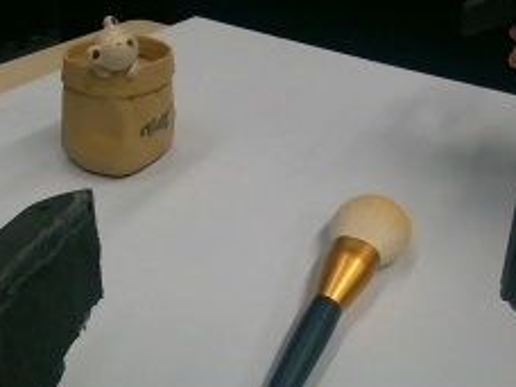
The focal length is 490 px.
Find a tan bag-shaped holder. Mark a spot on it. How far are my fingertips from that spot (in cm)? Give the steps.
Where the fingertips would meet: at (299, 216), depth ≈ 11.4 cm
Tan bag-shaped holder: at (116, 107), depth ≈ 31.7 cm
Forward = object depth - fingertip depth = 31.7 - 11.4 = 20.3 cm
Right of the fingertips ≈ -10.1 cm
Down from the fingertips ≈ -5.7 cm
Total distance = √(forward² + right² + down²) = √(20.3² + (-10.1)² + (-5.7)²) = 23.4 cm
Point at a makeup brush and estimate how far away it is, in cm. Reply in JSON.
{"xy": [370, 225], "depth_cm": 28.2}
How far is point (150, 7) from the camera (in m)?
1.239
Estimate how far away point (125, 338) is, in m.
0.237
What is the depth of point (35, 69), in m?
0.531
